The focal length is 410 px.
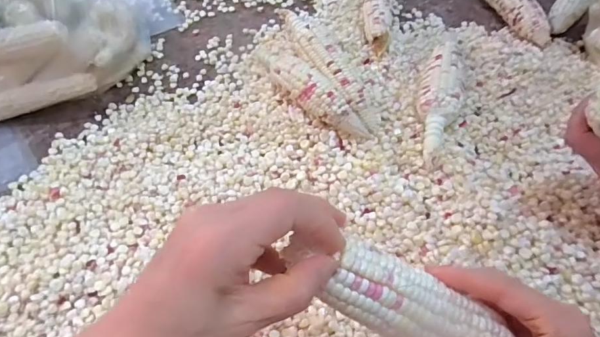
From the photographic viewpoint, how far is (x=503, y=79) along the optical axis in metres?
0.530

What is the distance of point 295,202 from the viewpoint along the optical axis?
0.182 meters

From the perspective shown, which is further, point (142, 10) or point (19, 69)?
point (142, 10)

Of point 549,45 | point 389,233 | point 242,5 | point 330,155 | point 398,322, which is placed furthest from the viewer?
point 242,5

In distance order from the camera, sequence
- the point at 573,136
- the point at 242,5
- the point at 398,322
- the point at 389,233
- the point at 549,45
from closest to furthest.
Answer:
the point at 398,322, the point at 573,136, the point at 389,233, the point at 549,45, the point at 242,5

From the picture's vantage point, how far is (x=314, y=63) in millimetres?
516

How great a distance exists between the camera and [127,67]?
59.4cm

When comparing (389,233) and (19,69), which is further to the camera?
(19,69)

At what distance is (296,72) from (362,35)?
169mm

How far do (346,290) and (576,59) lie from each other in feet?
1.785

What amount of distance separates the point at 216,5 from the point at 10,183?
0.400 meters

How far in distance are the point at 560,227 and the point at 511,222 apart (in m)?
0.065

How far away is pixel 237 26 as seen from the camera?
64.6cm

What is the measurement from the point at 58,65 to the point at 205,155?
0.224 meters

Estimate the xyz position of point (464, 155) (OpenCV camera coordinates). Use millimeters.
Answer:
(188, -15, 470)

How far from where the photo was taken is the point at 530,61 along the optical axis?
552 millimetres

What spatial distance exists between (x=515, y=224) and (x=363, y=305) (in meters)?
0.270

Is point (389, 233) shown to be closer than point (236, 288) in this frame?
No

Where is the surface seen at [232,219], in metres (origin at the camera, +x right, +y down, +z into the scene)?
(-0.029, 0.022, 0.174)

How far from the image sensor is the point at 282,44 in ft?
1.882

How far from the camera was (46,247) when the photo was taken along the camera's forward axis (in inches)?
16.59

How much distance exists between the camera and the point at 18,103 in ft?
1.649

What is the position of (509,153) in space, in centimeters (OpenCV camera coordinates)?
(24.8, -1.8, 48.6)
